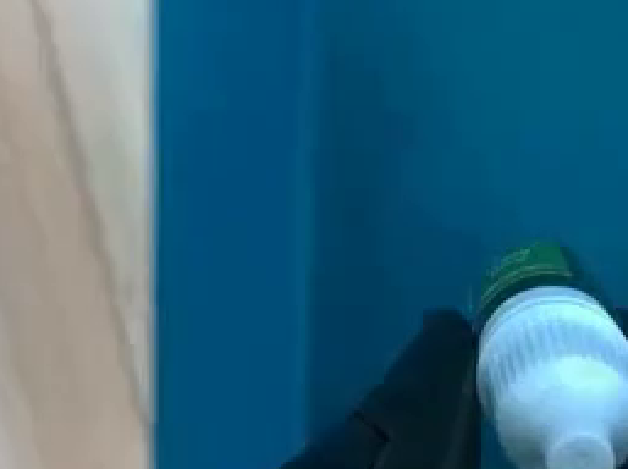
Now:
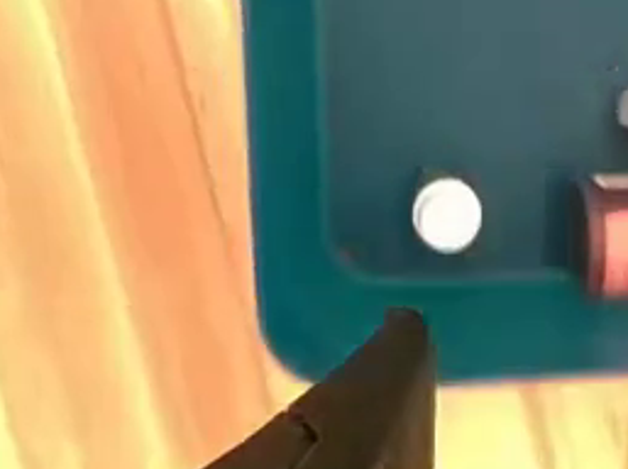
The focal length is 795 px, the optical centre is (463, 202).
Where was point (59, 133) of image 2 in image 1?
out of view
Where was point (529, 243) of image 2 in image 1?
out of view
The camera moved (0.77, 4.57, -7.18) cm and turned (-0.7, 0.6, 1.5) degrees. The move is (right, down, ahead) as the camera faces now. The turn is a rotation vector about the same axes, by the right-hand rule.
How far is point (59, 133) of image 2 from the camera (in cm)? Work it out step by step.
Same point in image 1: out of view, so can't triangulate
Estimated depth: about 22.9 cm
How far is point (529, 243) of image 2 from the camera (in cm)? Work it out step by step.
Same point in image 1: out of view, so can't triangulate
Estimated depth: about 24.2 cm
